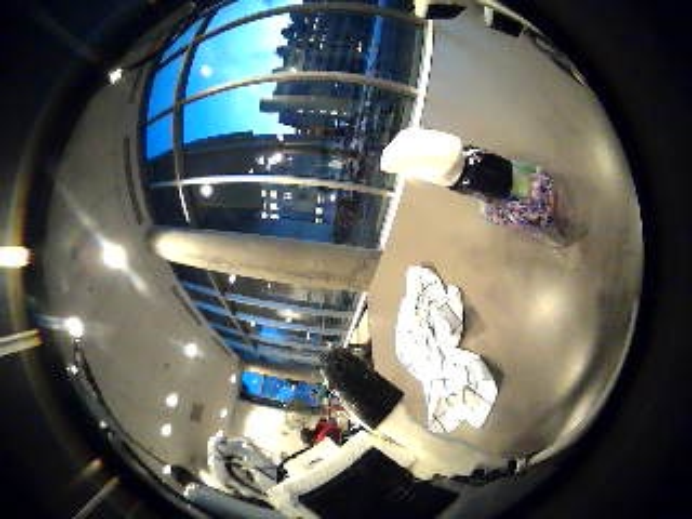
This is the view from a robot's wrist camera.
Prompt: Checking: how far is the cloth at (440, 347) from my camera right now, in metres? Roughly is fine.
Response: 0.32 m

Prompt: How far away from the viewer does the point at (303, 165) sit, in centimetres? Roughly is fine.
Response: 255 cm

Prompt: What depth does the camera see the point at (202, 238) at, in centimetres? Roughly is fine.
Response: 173 cm

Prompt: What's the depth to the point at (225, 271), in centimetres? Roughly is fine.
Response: 186 cm

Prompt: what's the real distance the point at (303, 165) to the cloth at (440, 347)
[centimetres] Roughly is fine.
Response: 299 cm

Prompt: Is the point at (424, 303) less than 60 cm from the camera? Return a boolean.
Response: true

